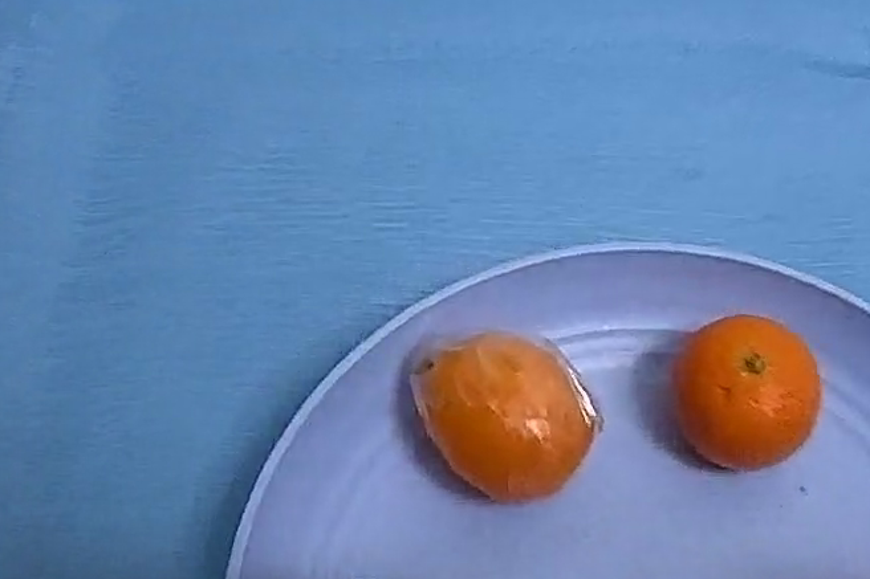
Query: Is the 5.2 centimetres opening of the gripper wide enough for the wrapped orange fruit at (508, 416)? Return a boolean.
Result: true
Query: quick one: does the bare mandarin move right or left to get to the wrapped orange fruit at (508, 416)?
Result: left
